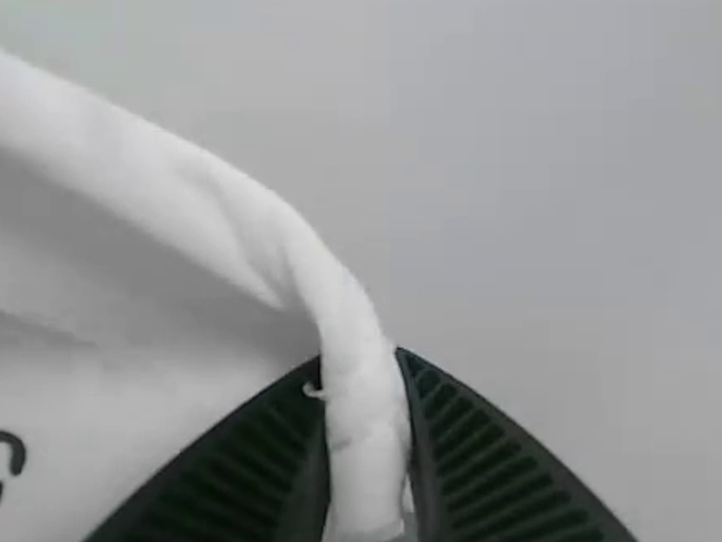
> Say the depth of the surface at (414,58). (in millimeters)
roughly 371 millimeters
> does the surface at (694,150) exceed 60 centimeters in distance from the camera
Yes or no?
no
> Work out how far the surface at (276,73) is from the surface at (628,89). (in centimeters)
roughly 17.8 centimeters
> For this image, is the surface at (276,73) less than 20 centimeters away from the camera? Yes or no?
no
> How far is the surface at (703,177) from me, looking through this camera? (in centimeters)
roughly 36.4 centimeters
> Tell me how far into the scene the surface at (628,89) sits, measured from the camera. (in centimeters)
roughly 35.7 centimeters
